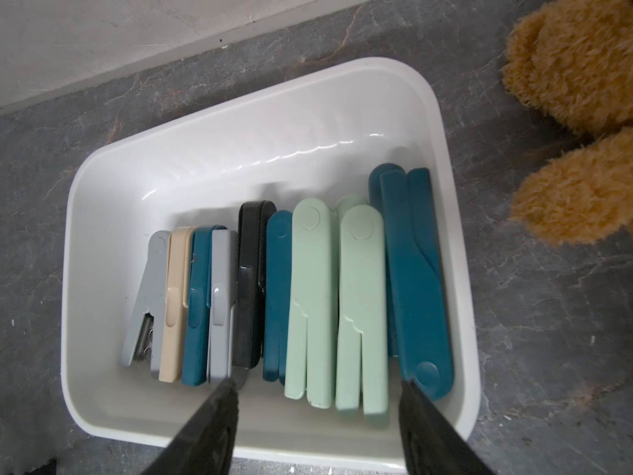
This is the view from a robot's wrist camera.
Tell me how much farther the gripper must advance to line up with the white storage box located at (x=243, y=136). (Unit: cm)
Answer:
Estimated 19.1 cm.
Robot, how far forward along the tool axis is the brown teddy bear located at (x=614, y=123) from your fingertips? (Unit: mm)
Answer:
114 mm along the approach axis.
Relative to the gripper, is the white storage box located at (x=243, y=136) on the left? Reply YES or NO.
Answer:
YES
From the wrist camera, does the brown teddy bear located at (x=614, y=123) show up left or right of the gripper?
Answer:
Should be right.
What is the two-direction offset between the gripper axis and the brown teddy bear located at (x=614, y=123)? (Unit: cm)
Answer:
Move the gripper 17.7 cm right and 7.4 cm up.
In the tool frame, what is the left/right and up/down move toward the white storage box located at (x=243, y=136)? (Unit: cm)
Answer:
You'd move 7.2 cm left and 5.8 cm up.
